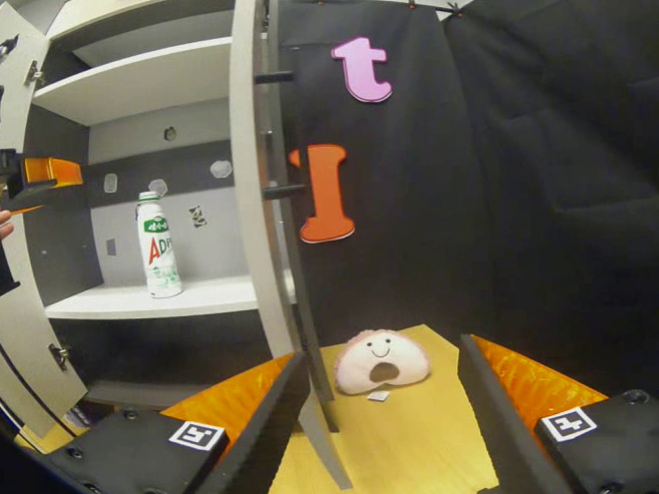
the spot at x=194, y=371 z distance from camera	60.3 cm.
additional distance the spot at x=503, y=281 beyond the spot at x=610, y=264	37.5 cm.
dist the spot at x=419, y=296 to the spot at x=253, y=109	95.1 cm.
greater camera distance (the spot at x=159, y=15, the spot at x=253, y=109)	The spot at x=159, y=15.
farthest of the spot at x=419, y=296 and the spot at x=175, y=127	The spot at x=419, y=296.
the spot at x=175, y=127 to the spot at x=194, y=371 dist	63.6 cm.
est. distance the spot at x=503, y=281 to the spot at x=610, y=264	40.5 cm.
